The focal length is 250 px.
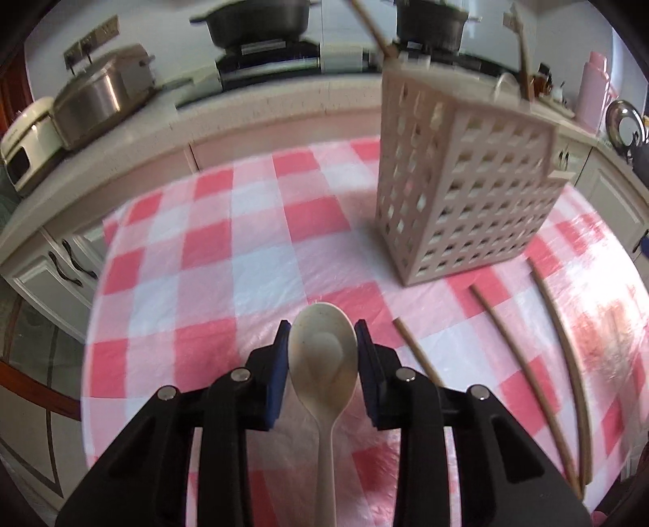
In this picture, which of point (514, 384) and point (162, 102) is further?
point (162, 102)

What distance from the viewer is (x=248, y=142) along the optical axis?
1.009ft

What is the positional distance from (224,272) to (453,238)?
18.2cm

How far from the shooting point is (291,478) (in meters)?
0.110

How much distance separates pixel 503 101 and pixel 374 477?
0.208 meters

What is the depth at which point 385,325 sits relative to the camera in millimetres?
170

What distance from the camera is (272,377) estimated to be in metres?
0.077

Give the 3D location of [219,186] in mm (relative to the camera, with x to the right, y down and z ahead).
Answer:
(-134, -103, 291)

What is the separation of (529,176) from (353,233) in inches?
6.15

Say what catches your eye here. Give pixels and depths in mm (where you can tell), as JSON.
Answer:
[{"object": "holder", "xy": [463, 191], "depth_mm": 113}, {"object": "cream spoon", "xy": [323, 357]}]

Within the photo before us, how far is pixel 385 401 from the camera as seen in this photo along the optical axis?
2.68 inches

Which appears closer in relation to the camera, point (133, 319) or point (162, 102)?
point (133, 319)

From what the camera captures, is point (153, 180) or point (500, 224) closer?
point (500, 224)

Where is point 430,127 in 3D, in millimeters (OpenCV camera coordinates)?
(50, -65, 97)

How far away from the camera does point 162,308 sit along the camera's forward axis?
0.186 metres

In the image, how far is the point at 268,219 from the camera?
24.4 cm

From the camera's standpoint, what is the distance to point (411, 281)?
179mm

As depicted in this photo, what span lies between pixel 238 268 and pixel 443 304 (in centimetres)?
17.0
